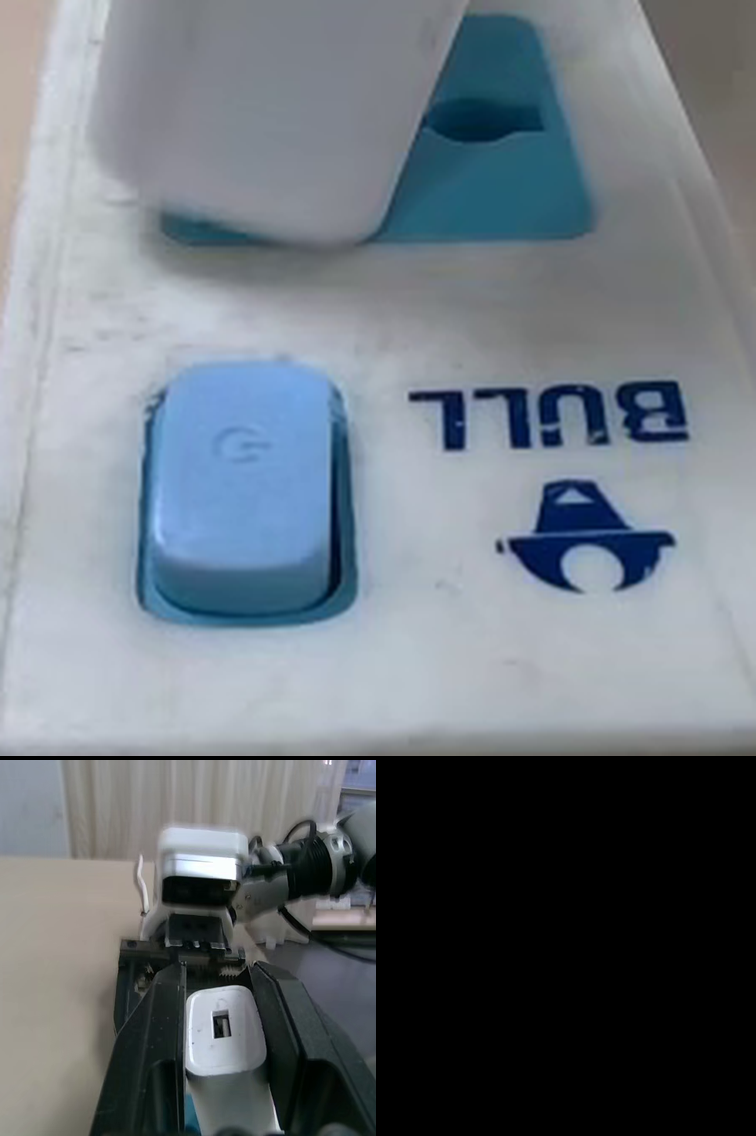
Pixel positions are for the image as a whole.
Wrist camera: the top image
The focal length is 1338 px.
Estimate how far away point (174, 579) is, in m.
0.074
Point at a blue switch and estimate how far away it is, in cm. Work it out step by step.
Pixel: (235, 480)
Edge pixels: (147, 489), (335, 489)
Span in pixels = 335 − 147 = 188 px
True span ≈ 1.1 cm
Depth = focal length × true span / span in pixels = 1338 × 1.1 / 188 = 7.8 cm
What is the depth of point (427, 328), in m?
0.090
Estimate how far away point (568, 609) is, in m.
0.075
